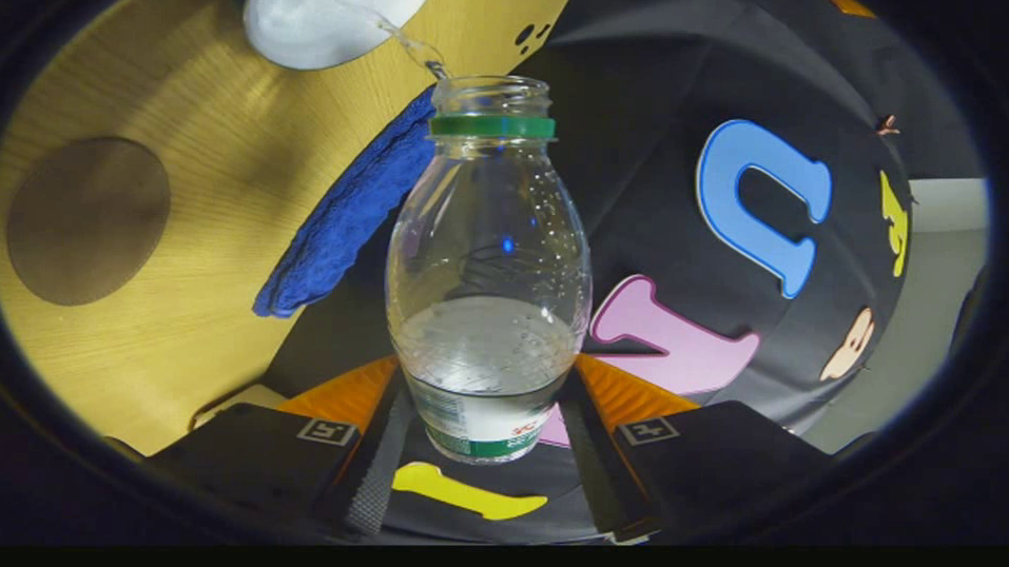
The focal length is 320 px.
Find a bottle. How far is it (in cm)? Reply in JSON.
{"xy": [486, 264], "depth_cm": 8.7}
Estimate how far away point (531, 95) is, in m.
0.084
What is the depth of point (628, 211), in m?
0.433
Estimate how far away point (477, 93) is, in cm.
8.2
